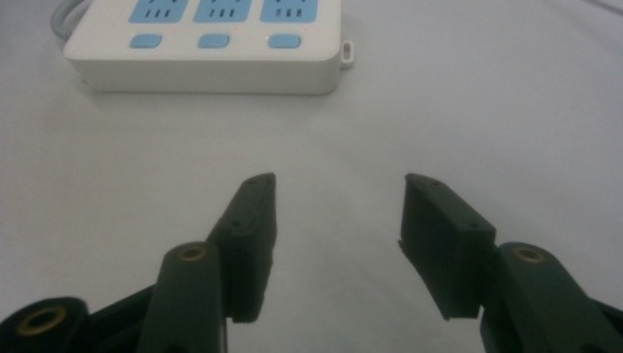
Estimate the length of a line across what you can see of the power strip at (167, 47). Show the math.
Actual size ~ 17.9 cm
Edges: (65, 47), (353, 47)
Apparent size = 353 - 65 = 288 px
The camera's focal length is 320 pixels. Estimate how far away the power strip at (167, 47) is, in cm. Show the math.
Depth = focal length * actual size / apparent size = 320 * 17.9 / 288 = 19.9 cm
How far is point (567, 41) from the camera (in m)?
0.22
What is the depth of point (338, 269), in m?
0.15
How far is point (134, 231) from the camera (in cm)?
16.4
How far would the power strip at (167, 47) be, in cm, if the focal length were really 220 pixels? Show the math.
Depth = focal length * actual size / apparent size = 220 * 17.9 / 288 = 13.7 cm
